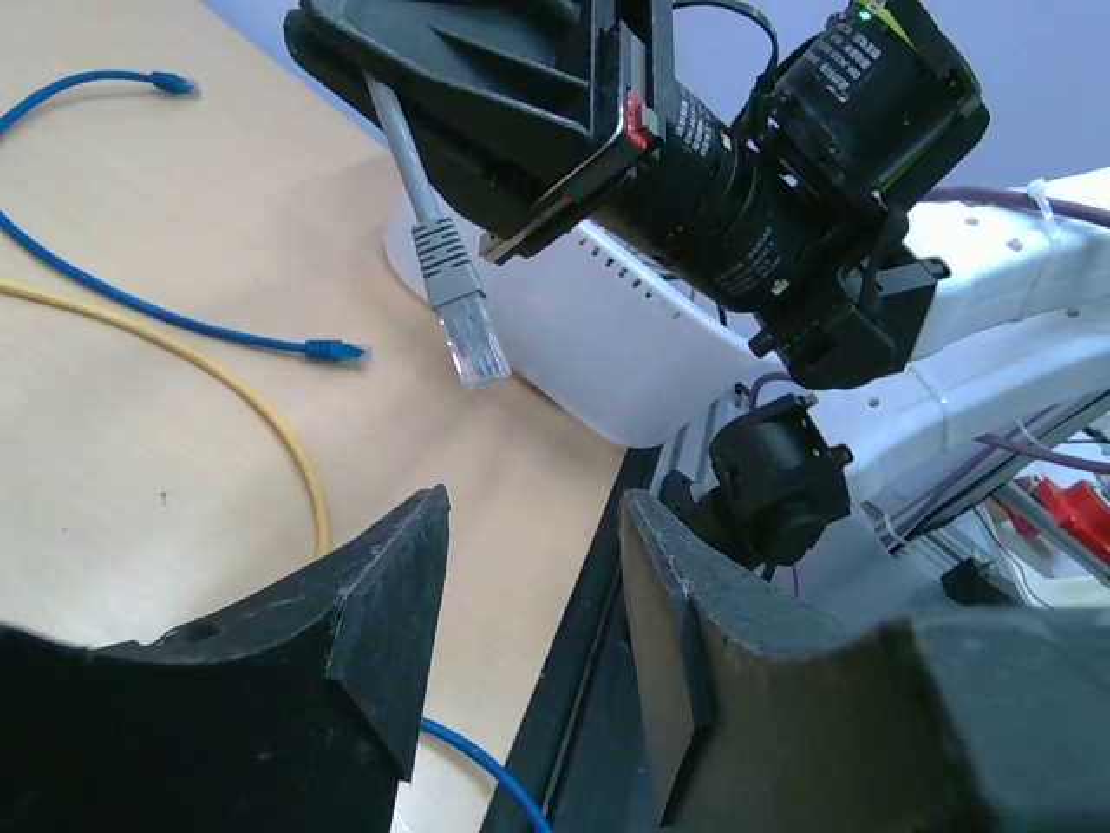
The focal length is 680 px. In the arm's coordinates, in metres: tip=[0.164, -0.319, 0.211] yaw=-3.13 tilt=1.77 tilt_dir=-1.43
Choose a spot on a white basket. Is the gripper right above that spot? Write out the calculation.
White basket: at (592, 325)
Where the gripper would land: (264, 828)
Offset right in the image ≈ 0.100 m
Offset up in the image ≈ 0.329 m
Image right, in the arm's axes = (cos(yaw), sin(yaw)) = (cos(-3.13), sin(-3.13)) = (-1.000, -0.012)
Image up, in the arm's axes = (-sin(yaw), cos(yaw)) = (0.012, -1.000)
Move = offset right × image right + offset up × image up = 0.100 × (-1.000, -0.012) + 0.329 × (0.012, -1.000) = (-0.096, -0.330) m
Target = tip + move = (0.164, -0.319) + (-0.096, -0.330) = (0.068, -0.649) m
Distance to move = √((-0.096)² + (-0.330)²) = 0.344 m
Lined up (within 0.02 m)? 0.344 ≥ 0.02, so no
